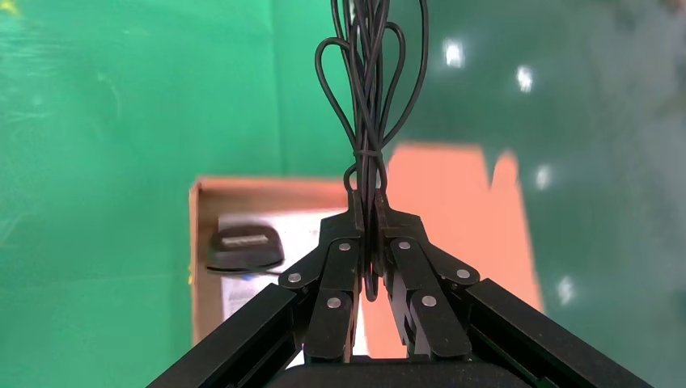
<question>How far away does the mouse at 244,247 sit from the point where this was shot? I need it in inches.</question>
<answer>13.1 inches.</answer>
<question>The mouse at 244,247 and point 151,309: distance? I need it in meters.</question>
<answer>0.092 meters.</answer>
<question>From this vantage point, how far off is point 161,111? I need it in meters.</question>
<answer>0.336 meters.</answer>
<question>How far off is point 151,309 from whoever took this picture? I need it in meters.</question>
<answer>0.301 meters.</answer>
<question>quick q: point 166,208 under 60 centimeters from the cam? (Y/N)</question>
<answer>Y.</answer>
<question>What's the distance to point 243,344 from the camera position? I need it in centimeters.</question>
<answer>8.0 centimeters.</answer>
